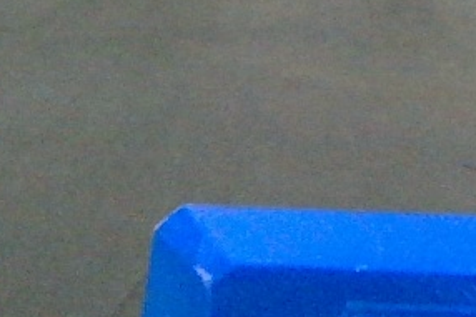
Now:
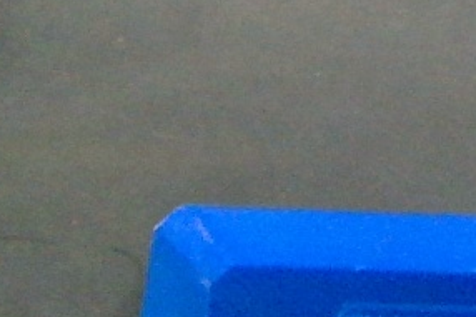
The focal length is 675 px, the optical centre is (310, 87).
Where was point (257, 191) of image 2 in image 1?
out of view
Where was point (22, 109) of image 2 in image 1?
[462, 73]
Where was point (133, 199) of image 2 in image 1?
out of view
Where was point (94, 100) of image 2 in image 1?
out of view
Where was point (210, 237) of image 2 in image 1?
on the gripper
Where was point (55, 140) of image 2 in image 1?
out of view
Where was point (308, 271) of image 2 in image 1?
on the gripper
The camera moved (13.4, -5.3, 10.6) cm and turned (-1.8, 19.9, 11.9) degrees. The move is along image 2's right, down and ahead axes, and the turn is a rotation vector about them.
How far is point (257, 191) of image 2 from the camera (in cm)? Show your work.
Same point in image 1: out of view, so can't triangulate
Estimated depth ≈ 43.4 cm
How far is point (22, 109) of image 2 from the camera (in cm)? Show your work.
Same point in image 1: (462, 73)
Lens distortion: small
Without the rotation = (462, 73) rotated by (1.8, -19.9, -11.9) degrees = (218, 46)
Shift in x = 218 − 22 = 196 px
Pixels from centre = 218 − 310 = -92 px
Depth = (focal length × move right − pixels from centre × move ahead) / shift = (675 × 13.4 − (-92) × 10.6) / 196 = (9045 − (-975.2)) / 196 = 10020.2 / 196 = 51.1 cm
